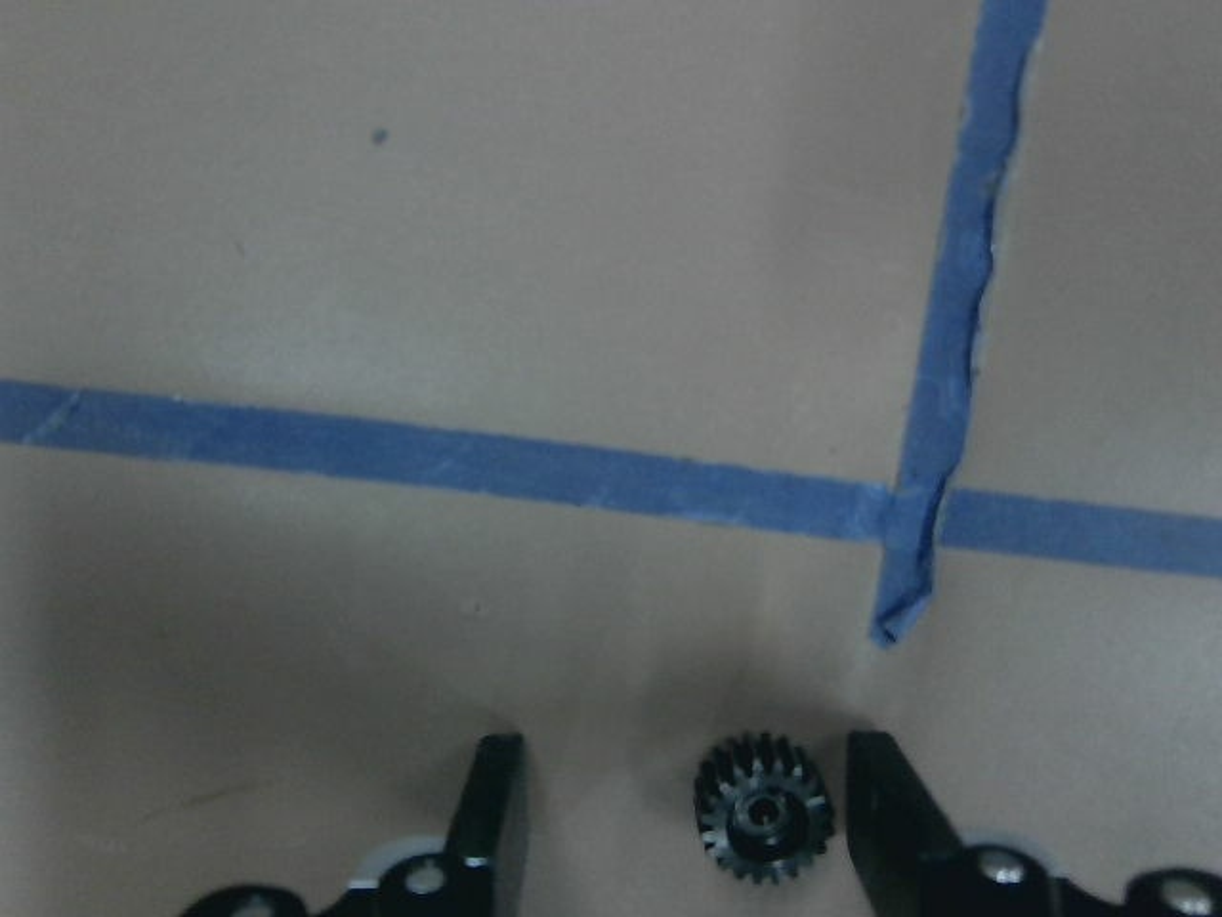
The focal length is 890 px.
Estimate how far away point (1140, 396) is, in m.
0.143
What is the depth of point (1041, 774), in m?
0.153
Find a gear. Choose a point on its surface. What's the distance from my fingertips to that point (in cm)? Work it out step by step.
Where the fingertips would meet: at (684, 779), depth ≈ 16.0 cm
Gear: at (760, 797), depth ≈ 14.5 cm
Ahead = object depth − fingertip depth = 14.5 − 16.0 = -1.5 cm
Right of the fingertips ≈ 1.1 cm
Down from the fingertips ≈ -0.2 cm
Straight-line distance = √(ahead² + right² + down²) = √((-1.5)² + 1.1² + (-0.2)²) = 1.9 cm
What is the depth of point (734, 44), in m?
0.134
